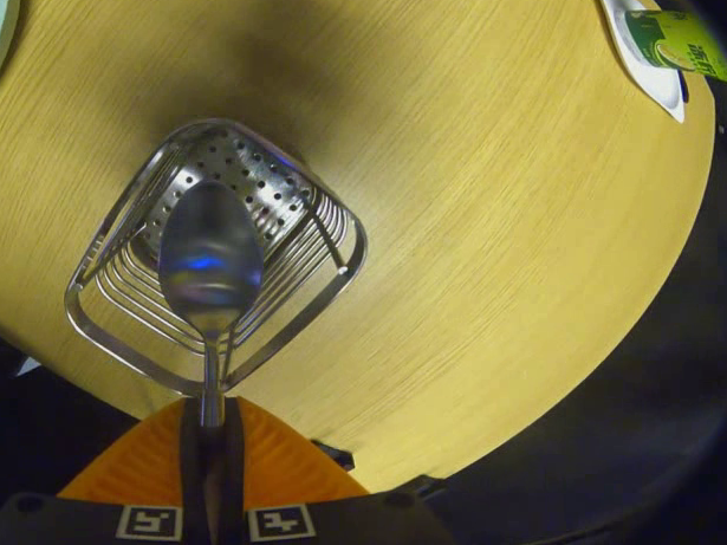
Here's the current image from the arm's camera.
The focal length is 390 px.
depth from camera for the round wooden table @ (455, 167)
219 millimetres.

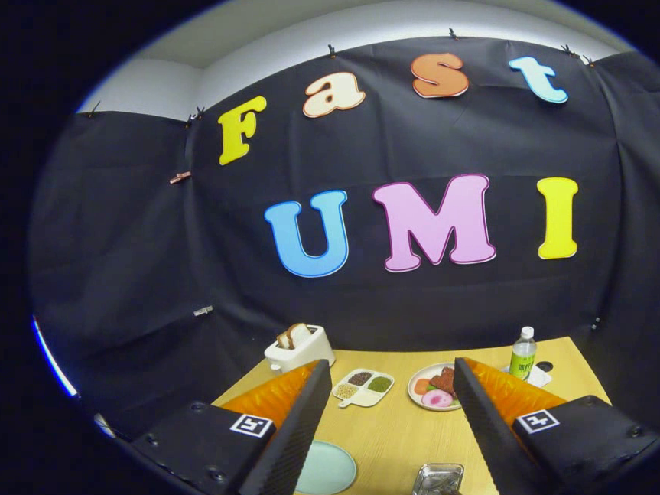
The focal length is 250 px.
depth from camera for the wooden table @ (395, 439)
386 millimetres.

